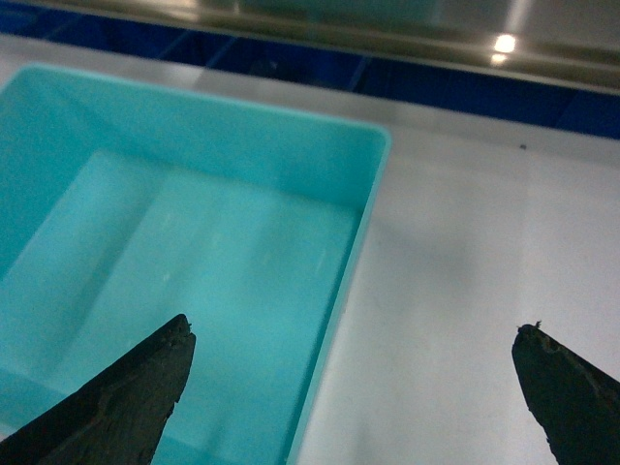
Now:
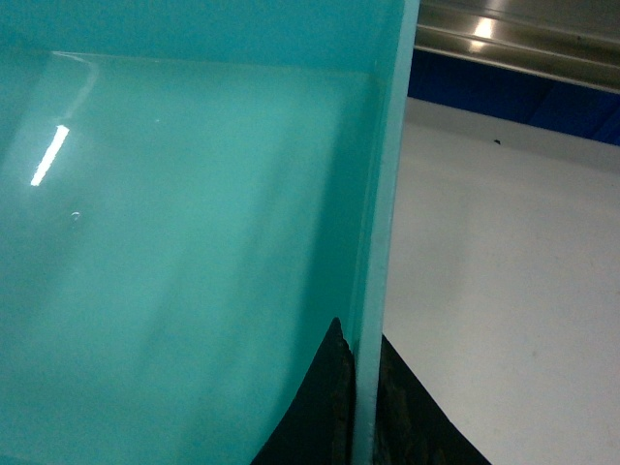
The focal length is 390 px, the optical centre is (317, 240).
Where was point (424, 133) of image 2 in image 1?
[450, 142]
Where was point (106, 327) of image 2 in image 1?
hidden
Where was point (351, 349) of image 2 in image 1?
on the gripper
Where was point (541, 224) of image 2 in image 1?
[566, 226]
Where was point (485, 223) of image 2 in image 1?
[511, 227]
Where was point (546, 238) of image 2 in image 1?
[572, 239]
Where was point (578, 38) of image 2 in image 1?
[597, 47]
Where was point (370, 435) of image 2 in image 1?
on the gripper
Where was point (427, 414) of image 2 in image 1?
on the gripper
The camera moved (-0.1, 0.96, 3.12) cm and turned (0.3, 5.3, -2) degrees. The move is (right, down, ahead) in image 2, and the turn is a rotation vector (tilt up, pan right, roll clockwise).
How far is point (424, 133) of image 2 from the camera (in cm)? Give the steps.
In image 1: (450, 142)
Lens distortion: small
Without the rotation = (450, 142) rotated by (-0.3, -5.3, 2) degrees = (414, 151)
Parallax in y = 151 − 133 = 18 px
Pixels from centre = 151 − 240 = -89 px
Depth = (focal length × move down − pixels from centre × move ahead) / parallax = (390 × 0.96 − (-89) × 3.12) / 18 = (374.4 − (-277.68)) / 18 = 652.08 / 18 = 36.2 cm
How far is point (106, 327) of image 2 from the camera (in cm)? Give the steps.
In image 1: hidden, so can't triangulate
Depth by eye ≈ 18.3 cm
